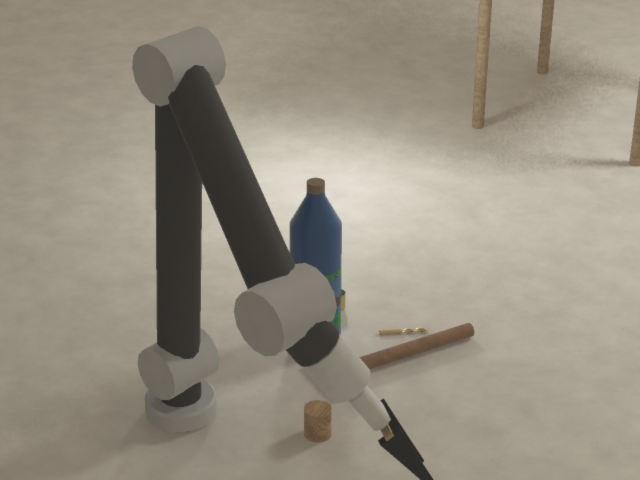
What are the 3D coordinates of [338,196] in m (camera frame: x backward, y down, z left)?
(-2.902, -0.091, -0.039)

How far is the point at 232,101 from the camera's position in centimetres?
333.2

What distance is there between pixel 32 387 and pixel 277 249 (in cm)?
73.2

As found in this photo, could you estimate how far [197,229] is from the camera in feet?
6.705

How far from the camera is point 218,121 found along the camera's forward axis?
6.039 feet

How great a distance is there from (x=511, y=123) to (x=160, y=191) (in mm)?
1410

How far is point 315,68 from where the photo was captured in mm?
3515

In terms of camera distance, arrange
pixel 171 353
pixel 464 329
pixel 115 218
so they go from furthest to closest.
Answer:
1. pixel 115 218
2. pixel 464 329
3. pixel 171 353

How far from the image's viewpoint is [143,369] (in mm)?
2183

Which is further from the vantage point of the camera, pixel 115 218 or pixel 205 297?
pixel 115 218

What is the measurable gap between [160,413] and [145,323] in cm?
32.1

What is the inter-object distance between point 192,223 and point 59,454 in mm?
433

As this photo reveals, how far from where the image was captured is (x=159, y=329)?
7.009 feet

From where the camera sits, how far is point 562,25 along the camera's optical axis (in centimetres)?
378.7

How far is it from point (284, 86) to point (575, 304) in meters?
1.152

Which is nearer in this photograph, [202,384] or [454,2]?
[202,384]

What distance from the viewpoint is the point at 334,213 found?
2.295 m

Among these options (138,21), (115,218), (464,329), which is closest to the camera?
(464,329)

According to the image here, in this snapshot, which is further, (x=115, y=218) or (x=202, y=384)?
(x=115, y=218)

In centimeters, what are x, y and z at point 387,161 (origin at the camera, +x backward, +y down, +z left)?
(-304.8, -17.2, -14.8)

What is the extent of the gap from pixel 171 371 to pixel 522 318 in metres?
0.694

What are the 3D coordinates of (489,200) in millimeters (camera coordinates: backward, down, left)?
(-2888, -82, -352)

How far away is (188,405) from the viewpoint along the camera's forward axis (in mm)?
2198
